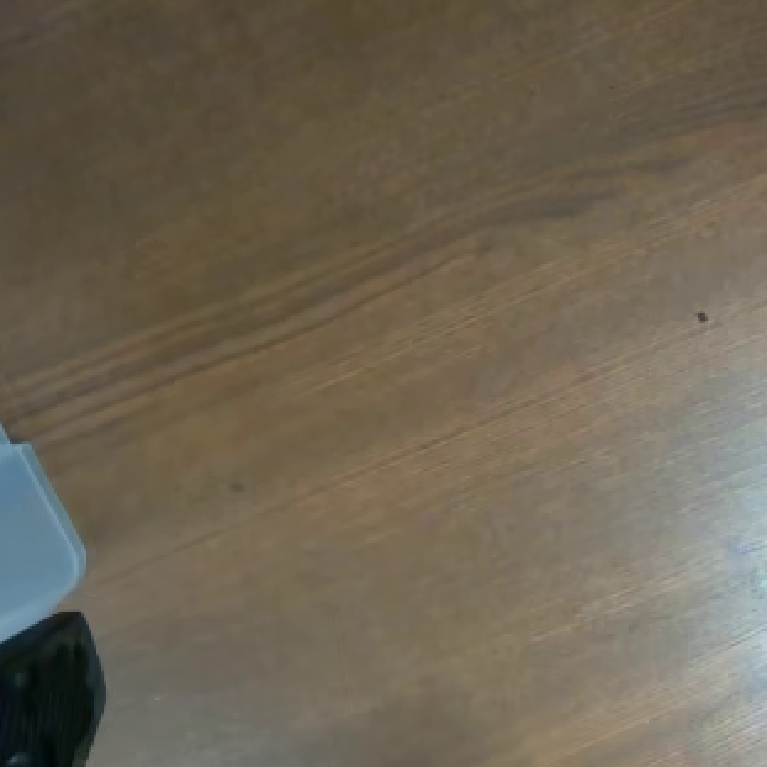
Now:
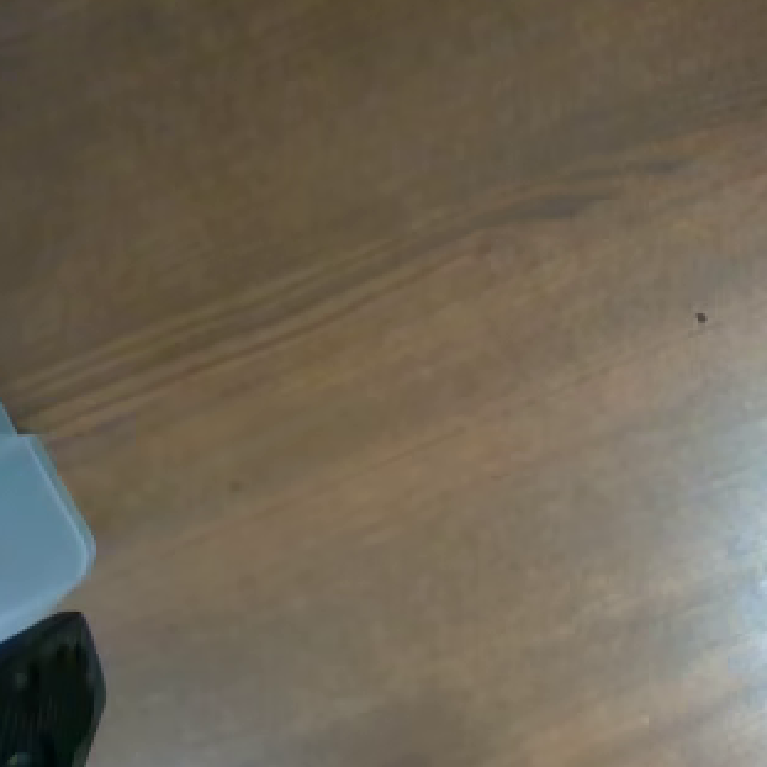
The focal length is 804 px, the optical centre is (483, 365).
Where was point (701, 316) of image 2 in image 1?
[702, 316]
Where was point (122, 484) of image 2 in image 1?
[121, 485]
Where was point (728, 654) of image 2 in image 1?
[729, 654]
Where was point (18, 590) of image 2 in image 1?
[17, 592]
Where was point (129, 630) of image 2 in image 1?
[129, 631]
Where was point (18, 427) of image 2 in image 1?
[12, 435]
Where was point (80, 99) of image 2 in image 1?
[79, 100]
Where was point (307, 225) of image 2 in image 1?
[306, 225]
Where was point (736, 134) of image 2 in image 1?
[736, 133]
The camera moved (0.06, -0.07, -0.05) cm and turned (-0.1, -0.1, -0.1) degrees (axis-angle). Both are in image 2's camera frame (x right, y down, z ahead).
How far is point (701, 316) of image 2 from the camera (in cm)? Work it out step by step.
Same point in image 1: (702, 316)
Lens distortion: small
Without the rotation = (702, 316) rotated by (0.1, 0.1, 0.1) degrees = (704, 315)
Parallax in x = 704 − 701 = 3 px, too small to triangulate
Depth ≈ 37.2 cm
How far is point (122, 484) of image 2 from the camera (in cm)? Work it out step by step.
Same point in image 1: (121, 485)
Lens distortion: small
Without the rotation = (121, 485) rotated by (0.1, 0.1, 0.1) degrees = (123, 483)
Parallax in x = 123 − 122 = 1 px, too small to triangulate
Depth ≈ 37.9 cm
